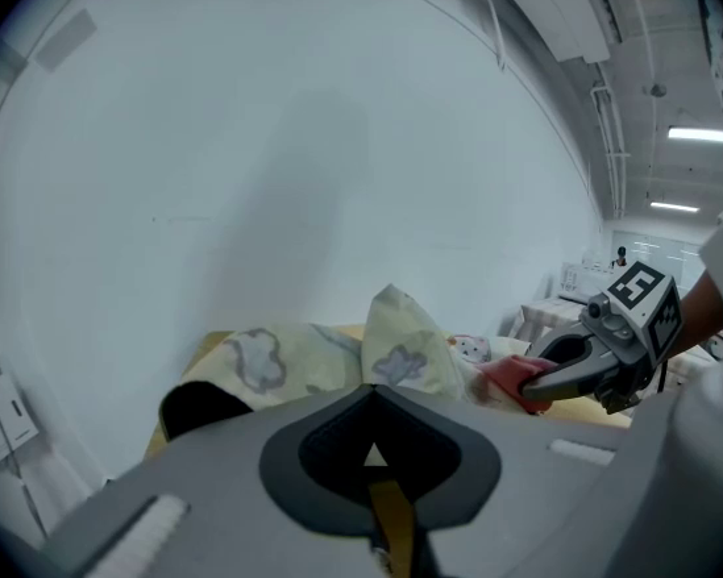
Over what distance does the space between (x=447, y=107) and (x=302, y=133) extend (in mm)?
519

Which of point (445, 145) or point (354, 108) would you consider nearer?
point (354, 108)

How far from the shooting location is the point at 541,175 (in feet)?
2.677

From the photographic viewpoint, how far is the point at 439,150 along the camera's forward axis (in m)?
0.525

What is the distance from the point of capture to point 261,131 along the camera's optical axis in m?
0.346

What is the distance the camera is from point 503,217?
2.325ft

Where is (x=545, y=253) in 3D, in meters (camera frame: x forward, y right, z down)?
(0.965, 1.169, -0.226)

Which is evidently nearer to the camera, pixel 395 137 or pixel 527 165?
pixel 395 137

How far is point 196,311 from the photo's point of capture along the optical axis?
1.233ft

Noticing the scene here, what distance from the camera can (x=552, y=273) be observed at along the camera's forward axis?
1.076m

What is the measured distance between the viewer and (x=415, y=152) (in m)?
0.497

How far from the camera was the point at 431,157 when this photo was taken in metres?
0.519

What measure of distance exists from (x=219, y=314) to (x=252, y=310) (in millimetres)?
77

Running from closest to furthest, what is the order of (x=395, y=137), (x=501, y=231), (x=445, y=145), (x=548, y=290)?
(x=395, y=137) < (x=445, y=145) < (x=501, y=231) < (x=548, y=290)

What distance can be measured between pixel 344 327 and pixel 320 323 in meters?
0.062

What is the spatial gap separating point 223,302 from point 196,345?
0.130 m

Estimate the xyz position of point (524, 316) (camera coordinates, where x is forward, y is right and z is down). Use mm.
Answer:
(774, 775, 135)

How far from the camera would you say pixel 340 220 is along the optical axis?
1.525ft

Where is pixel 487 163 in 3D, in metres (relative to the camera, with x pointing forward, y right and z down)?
(0.618, 0.493, -0.496)

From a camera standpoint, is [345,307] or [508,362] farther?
[345,307]

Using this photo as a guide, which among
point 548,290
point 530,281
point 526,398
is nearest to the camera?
point 526,398

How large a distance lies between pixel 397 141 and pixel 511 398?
0.614m

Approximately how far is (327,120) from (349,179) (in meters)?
0.161
